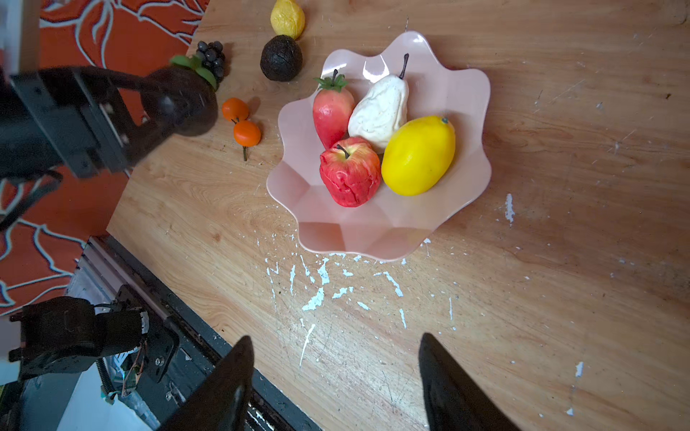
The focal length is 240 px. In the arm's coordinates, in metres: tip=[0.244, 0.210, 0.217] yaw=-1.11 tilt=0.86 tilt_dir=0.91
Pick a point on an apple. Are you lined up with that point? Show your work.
Apple: at (350, 165)
Going straight down, the gripper lands at: (415, 305)
Gap right in the image ≈ -0.042 m
Gap up in the image ≈ 0.134 m
Image right, in the arm's axes = (cos(yaw), sin(yaw)) = (cos(-1.11), sin(-1.11)) = (0.445, -0.896)
Image up, in the arm's axes = (-sin(yaw), cos(yaw)) = (0.896, 0.445)
Move = gap right * image right + gap up * image up = -0.042 * (0.445, -0.896) + 0.134 * (0.896, 0.445) = (0.101, 0.097) m
Goal = tip + move = (0.244, 0.210) + (0.101, 0.097) = (0.345, 0.307) m
Distance to move = sqrt(0.101^2 + 0.097^2) = 0.140 m
Lined up (within 0.02 m)? 0.140 >= 0.02, so no
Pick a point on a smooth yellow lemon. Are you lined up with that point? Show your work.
Smooth yellow lemon: at (420, 150)
Going straight down, the gripper lands at: (415, 305)
Gap right in the image ≈ 0.029 m
Gap up in the image ≈ 0.132 m
Image right, in the arm's axes = (cos(yaw), sin(yaw)) = (cos(-1.11), sin(-1.11)) = (0.445, -0.896)
Image up, in the arm's axes = (-sin(yaw), cos(yaw)) = (0.896, 0.445)
Move = gap right * image right + gap up * image up = 0.029 * (0.445, -0.896) + 0.132 * (0.896, 0.445) = (0.131, 0.033) m
Goal = tip + move = (0.244, 0.210) + (0.131, 0.033) = (0.375, 0.243) m
Distance to move = sqrt(0.131^2 + 0.033^2) = 0.135 m
Lined up (within 0.02 m)? 0.135 >= 0.02, so no
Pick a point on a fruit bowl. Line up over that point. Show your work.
Fruit bowl: at (382, 229)
Going straight down, the gripper lands at: (415, 305)
Gap right in the image ≈ -0.025 m
Gap up in the image ≈ 0.076 m
Image right, in the arm's axes = (cos(yaw), sin(yaw)) = (cos(-1.11), sin(-1.11)) = (0.445, -0.896)
Image up, in the arm's axes = (-sin(yaw), cos(yaw)) = (0.896, 0.445)
Move = gap right * image right + gap up * image up = -0.025 * (0.445, -0.896) + 0.076 * (0.896, 0.445) = (0.057, 0.056) m
Goal = tip + move = (0.244, 0.210) + (0.057, 0.056) = (0.301, 0.266) m
Distance to move = sqrt(0.057^2 + 0.056^2) = 0.080 m
Lined up already (within 0.02 m)? 0.080 >= 0.02, so no
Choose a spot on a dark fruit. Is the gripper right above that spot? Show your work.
Dark fruit: at (281, 56)
Going straight down, the gripper lands at: (415, 305)
Gap right in the image ≈ -0.163 m
Gap up in the image ≈ 0.344 m
Image right, in the arm's axes = (cos(yaw), sin(yaw)) = (cos(-1.11), sin(-1.11)) = (0.445, -0.896)
Image up, in the arm's axes = (-sin(yaw), cos(yaw)) = (0.896, 0.445)
Move = gap right * image right + gap up * image up = -0.163 * (0.445, -0.896) + 0.344 * (0.896, 0.445) = (0.236, 0.299) m
Goal = tip + move = (0.244, 0.210) + (0.236, 0.299) = (0.480, 0.509) m
Distance to move = sqrt(0.236^2 + 0.299^2) = 0.381 m
Lined up (within 0.02 m)? 0.381 >= 0.02, so no
